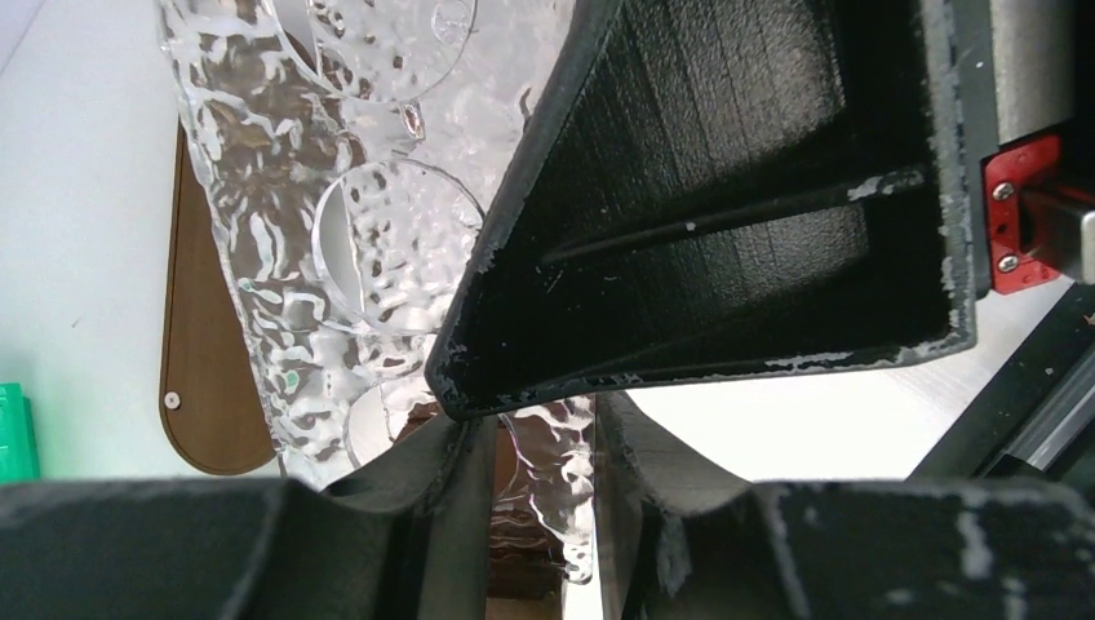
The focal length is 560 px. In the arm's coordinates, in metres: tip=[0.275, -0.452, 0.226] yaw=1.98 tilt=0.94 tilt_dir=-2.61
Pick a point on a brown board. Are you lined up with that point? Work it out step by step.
Brown board: at (214, 423)
Spot straight below the gripper: (601, 355)
Error right in the image ≈ -0.260 m
Error up in the image ≈ -0.045 m
Image right, in the arm's axes = (cos(yaw), sin(yaw)) = (cos(1.98), sin(1.98)) = (-0.398, 0.917)
Image up, in the arm's axes = (-sin(yaw), cos(yaw)) = (-0.917, -0.398)
Move = error right · image right + error up · image up = -0.260 · (-0.398, 0.917) + (-0.045) · (-0.917, -0.398) = (0.145, -0.221) m
Target = tip + move = (0.275, -0.452) + (0.145, -0.221) = (0.420, -0.673) m
Length of the move = √(0.145² + (-0.221)²) = 0.264 m
Lined up (within 0.02 m)? 0.264 ≥ 0.02, so no
